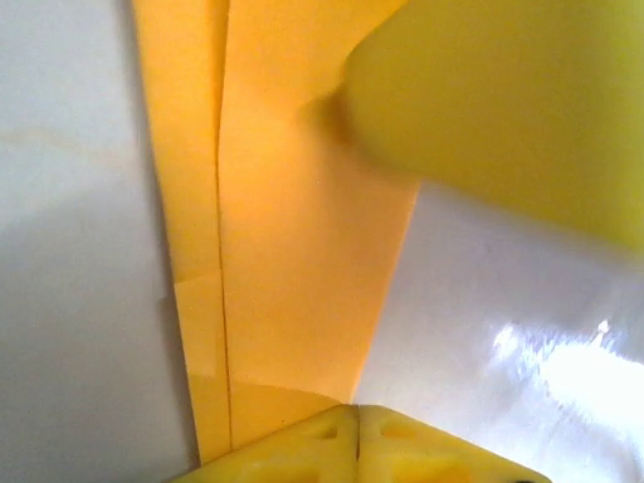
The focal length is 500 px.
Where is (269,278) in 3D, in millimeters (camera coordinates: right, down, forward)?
(-8, 6, 76)

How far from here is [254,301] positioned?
0.075 m

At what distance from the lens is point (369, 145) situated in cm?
6.2

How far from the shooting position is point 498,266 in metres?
0.114

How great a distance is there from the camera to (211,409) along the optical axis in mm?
74

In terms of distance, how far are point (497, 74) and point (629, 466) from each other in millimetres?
225

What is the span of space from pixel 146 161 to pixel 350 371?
0.168 feet

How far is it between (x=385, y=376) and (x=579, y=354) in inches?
3.38

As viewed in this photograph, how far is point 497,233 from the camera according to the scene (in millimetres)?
111

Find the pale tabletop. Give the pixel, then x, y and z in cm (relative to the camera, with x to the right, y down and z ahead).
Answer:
[48,274], at (-3.2, 0.4, 6.0)

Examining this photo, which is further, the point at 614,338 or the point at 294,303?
the point at 614,338

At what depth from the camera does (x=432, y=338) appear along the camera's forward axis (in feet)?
0.344

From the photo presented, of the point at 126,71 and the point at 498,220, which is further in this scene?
the point at 498,220

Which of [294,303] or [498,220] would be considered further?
[498,220]

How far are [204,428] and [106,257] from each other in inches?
1.17

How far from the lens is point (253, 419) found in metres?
0.079

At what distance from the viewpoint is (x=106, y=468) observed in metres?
0.068

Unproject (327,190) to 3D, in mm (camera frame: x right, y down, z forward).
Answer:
(1, -8, 79)
